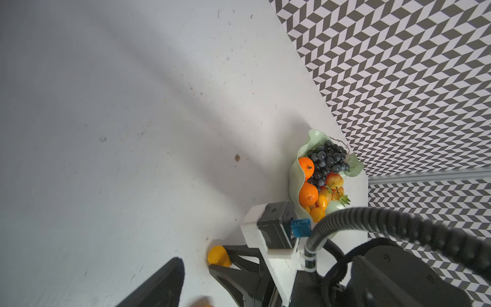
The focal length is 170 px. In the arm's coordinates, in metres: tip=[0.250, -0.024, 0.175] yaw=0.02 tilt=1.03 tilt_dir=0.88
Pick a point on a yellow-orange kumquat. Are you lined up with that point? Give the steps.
Yellow-orange kumquat: at (219, 256)
Going straight down, the gripper lands at: (160, 233)
Offset right in the image ~ 0.074 m
Offset up in the image ~ -0.034 m
Image right, in the arm's axes = (cos(yaw), sin(yaw)) = (cos(0.02), sin(0.02)) = (1.000, 0.020)
Image up, in the arm's axes = (-sin(yaw), cos(yaw)) = (-0.020, 1.000)
Move = offset right * image right + offset up * image up = 0.074 * (1.000, 0.020) + (-0.034) * (-0.020, 1.000) = (0.075, -0.033) m
Goal = tip + move = (0.250, -0.024) + (0.075, -0.033) = (0.325, -0.057) m
Distance to move = sqrt(0.075**2 + (-0.033)**2) = 0.082 m
Lined up (within 0.02 m)? 0.082 >= 0.02, so no
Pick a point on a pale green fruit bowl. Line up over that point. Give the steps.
Pale green fruit bowl: at (313, 136)
Going straight down, the gripper lands at: (160, 233)
Offset right in the image ~ 0.272 m
Offset up in the image ~ 0.171 m
Image right, in the arm's axes = (cos(yaw), sin(yaw)) = (cos(0.02), sin(0.02)) = (1.000, 0.020)
Image up, in the arm's axes = (-sin(yaw), cos(yaw)) = (-0.020, 1.000)
Move = offset right * image right + offset up * image up = 0.272 * (1.000, 0.020) + 0.171 * (-0.020, 1.000) = (0.269, 0.176) m
Goal = tip + move = (0.250, -0.024) + (0.269, 0.176) = (0.519, 0.152) m
Distance to move = sqrt(0.269**2 + 0.176**2) = 0.321 m
Lined up to begin with (within 0.02 m)? 0.321 >= 0.02, so no
